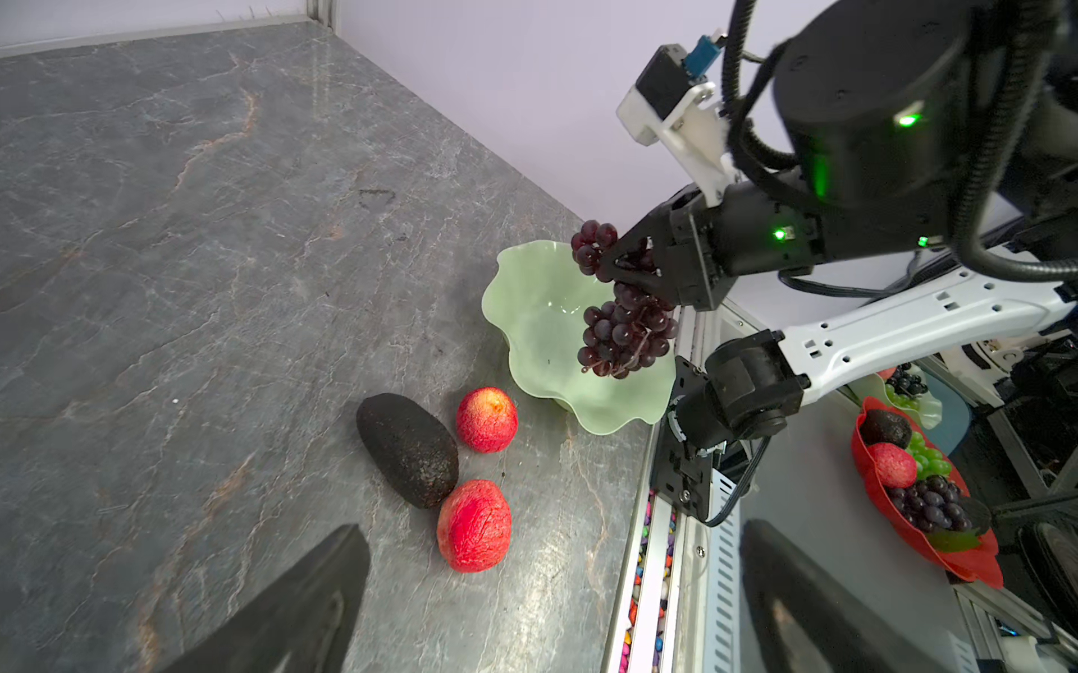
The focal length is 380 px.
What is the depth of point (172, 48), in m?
0.431
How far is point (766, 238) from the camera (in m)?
0.223
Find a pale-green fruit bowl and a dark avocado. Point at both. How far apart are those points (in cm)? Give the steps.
Pale-green fruit bowl: at (537, 298), depth ~ 45.3 cm
Dark avocado: at (410, 442), depth ~ 27.2 cm
Difference across the image ~ 14.2 cm
Depth difference = 45.3 - 27.2 = 18.1 cm
Distance = sqrt(difference across the image**2 + depth difference**2) = sqrt(14.2**2 + 18.1**2) = 23.0 cm
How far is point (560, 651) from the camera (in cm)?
28.6
